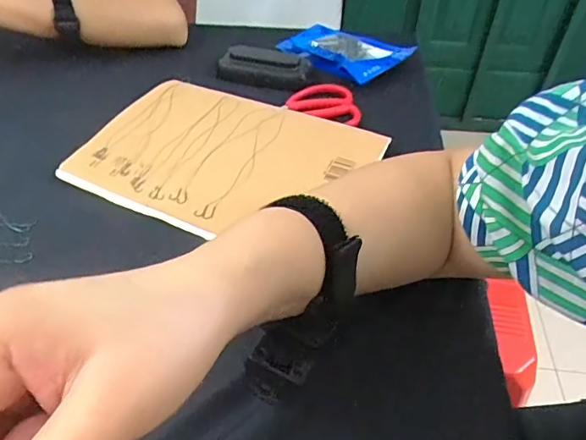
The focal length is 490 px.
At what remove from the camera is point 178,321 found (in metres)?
0.166

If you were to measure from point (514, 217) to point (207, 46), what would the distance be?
0.466m

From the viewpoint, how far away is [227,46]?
1.966 feet

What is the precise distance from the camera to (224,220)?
0.415 m

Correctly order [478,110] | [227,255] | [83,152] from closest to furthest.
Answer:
[227,255] < [83,152] < [478,110]

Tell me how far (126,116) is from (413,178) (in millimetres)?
318

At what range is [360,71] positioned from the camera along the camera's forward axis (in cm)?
57.5

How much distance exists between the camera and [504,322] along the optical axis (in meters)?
0.688

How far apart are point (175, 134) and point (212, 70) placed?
157 mm

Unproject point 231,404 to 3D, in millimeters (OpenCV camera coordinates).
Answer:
(-36, 107, 283)

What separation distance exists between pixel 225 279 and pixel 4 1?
0.520 metres

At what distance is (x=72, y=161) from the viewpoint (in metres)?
0.451

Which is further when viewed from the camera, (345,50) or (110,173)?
(345,50)

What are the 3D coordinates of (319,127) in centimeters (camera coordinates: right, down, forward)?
(2.7, -9.5, 50.0)

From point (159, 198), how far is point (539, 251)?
30.0 centimetres

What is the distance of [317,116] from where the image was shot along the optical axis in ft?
1.707

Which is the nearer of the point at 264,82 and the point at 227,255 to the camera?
the point at 227,255

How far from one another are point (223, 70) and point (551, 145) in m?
0.420

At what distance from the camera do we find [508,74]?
1.710 metres

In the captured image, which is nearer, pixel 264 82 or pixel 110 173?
pixel 110 173

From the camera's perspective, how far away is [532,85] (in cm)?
188.0

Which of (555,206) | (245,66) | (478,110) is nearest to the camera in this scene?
(555,206)

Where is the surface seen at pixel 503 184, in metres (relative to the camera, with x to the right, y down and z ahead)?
(0.115, -0.019, 0.269)
